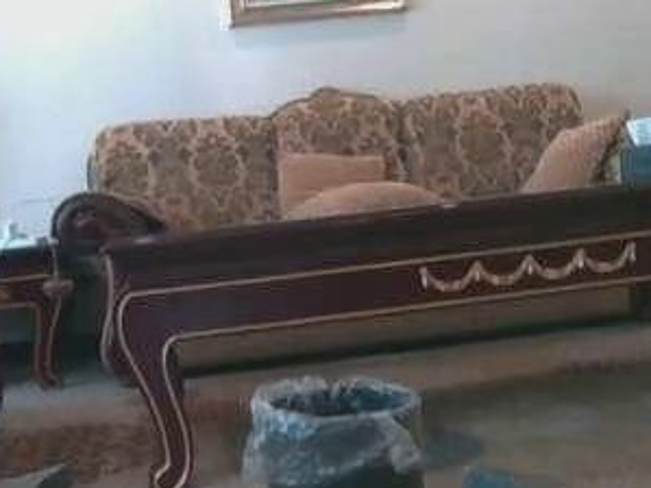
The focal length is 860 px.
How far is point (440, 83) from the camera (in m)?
3.903
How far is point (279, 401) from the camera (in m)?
1.287
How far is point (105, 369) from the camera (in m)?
3.116
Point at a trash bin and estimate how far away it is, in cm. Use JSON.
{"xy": [336, 458], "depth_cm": 110.4}
